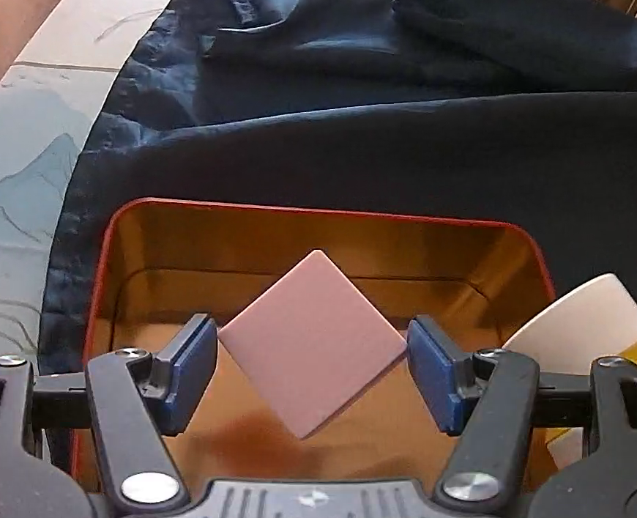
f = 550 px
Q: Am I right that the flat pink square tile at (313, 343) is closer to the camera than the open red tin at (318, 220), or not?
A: Yes
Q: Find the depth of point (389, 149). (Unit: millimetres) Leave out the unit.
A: 299
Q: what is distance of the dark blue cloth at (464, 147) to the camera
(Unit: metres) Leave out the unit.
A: 0.312
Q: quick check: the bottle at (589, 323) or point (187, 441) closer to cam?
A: bottle at (589, 323)
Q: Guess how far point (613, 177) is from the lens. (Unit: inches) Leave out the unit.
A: 13.7
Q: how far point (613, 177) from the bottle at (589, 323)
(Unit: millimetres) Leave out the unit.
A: 263
